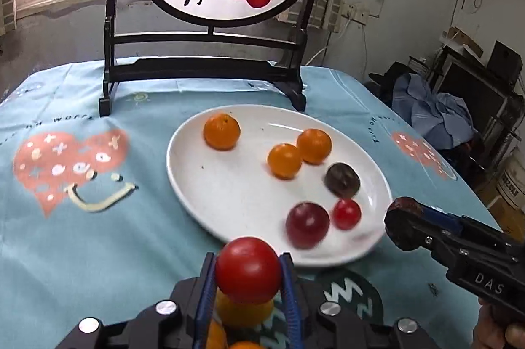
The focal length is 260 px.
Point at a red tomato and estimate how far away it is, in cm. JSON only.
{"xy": [247, 273], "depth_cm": 10.0}
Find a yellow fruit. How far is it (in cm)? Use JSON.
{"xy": [236, 315], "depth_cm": 15.9}
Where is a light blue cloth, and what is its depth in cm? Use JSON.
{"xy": [41, 254], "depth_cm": 16.8}
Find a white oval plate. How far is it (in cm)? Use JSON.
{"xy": [231, 193], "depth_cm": 26.3}
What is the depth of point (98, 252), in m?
0.19
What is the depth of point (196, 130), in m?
0.30
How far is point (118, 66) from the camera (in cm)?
35.8
